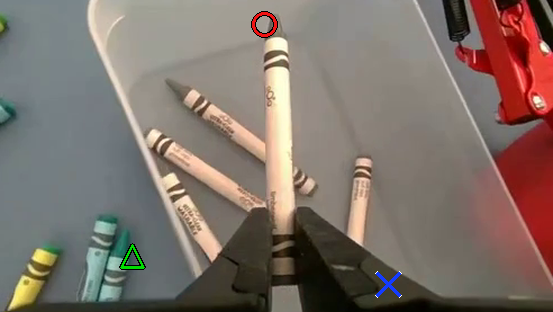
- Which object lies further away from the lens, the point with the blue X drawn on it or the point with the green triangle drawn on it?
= point with the green triangle drawn on it
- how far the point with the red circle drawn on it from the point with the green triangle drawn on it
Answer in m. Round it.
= 0.13
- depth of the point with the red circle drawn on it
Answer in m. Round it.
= 0.19
